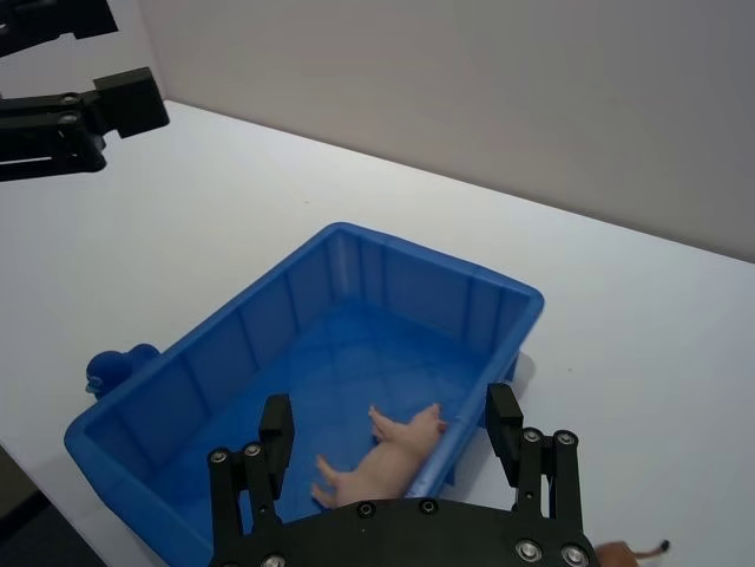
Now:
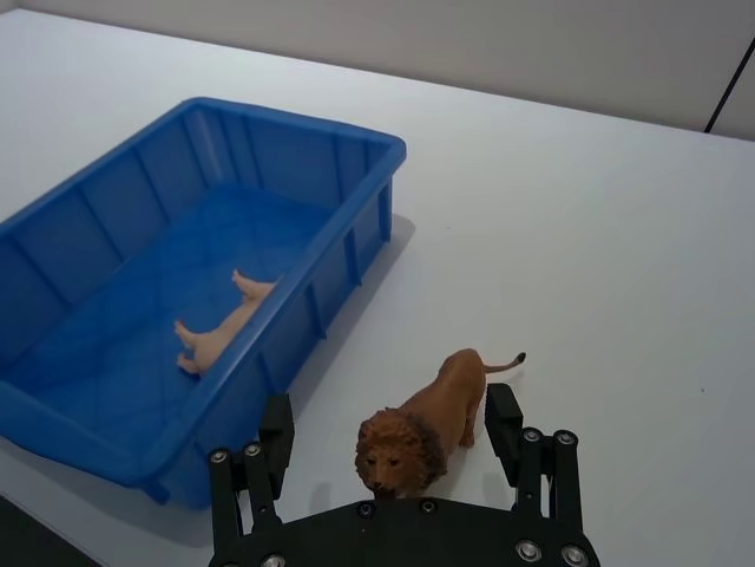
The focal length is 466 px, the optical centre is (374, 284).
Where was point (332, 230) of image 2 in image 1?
[479, 391]
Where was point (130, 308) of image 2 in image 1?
hidden
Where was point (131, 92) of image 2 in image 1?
[263, 191]
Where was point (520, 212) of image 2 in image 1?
[647, 363]
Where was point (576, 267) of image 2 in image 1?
[714, 438]
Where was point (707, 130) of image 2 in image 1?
out of view
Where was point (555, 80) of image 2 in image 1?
[676, 218]
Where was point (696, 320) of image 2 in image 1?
out of view
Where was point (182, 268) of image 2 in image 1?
[311, 385]
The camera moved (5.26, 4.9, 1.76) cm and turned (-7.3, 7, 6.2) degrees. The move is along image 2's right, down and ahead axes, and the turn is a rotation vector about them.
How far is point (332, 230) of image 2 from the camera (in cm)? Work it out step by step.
In image 1: (479, 391)
Lens distortion: small
With the camera's turn undone = (479, 391) rotated by (7.3, -7, -6.2) degrees = (426, 320)
Disparity in x = 426 - 332 = 94 px
Pixels from centre = 426 - 374 = 52 px
Depth = (focal length * move right - pixels from centre * move ahead) / disparity = (466 * 5.26 - 52 * 1.76) / 94 = (2451.16 - 91.52) / 94 = 2359.64 / 94 = 25.1 cm
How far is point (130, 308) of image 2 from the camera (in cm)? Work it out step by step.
In image 1: hidden, so can't triangulate
Depth by eye ~ 29.9 cm
